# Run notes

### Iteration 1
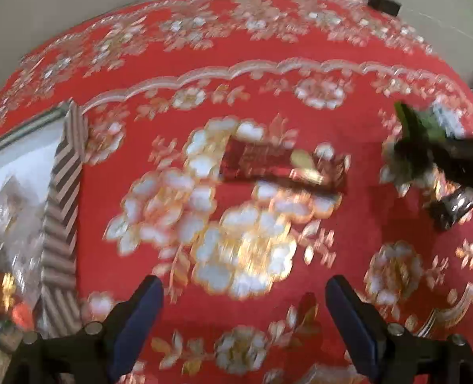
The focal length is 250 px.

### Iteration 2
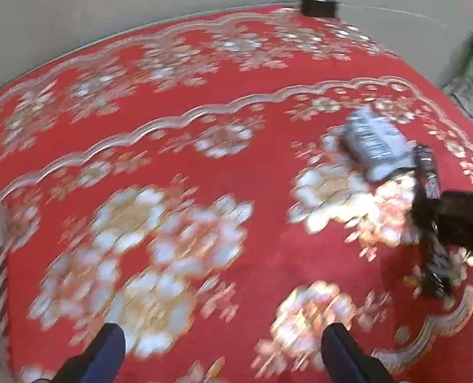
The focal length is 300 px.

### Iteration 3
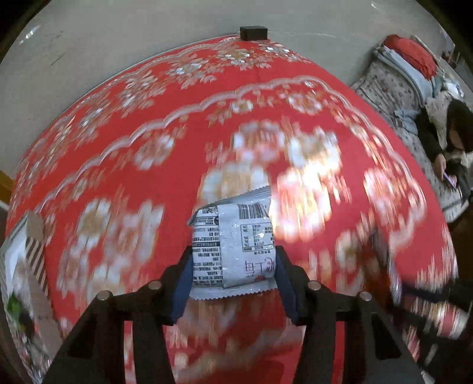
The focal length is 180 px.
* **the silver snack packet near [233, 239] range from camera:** 10.8 centimeters
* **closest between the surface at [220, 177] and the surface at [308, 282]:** the surface at [308, 282]
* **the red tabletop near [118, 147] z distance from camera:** 19.2 centimeters
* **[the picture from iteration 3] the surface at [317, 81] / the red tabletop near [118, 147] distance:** 31.6 centimeters
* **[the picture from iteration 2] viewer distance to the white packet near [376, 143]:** 22.7 centimeters
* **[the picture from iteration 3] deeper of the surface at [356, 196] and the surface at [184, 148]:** the surface at [184, 148]
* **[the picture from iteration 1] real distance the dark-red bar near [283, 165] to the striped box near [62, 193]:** 14.9 centimeters
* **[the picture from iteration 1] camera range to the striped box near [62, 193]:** 13.4 centimeters
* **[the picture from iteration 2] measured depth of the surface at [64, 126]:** 29.0 centimeters
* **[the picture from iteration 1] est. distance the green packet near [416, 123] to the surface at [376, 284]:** 12.2 centimeters
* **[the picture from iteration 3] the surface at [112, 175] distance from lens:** 17.5 centimeters
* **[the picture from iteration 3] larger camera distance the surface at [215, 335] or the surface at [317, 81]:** the surface at [317, 81]
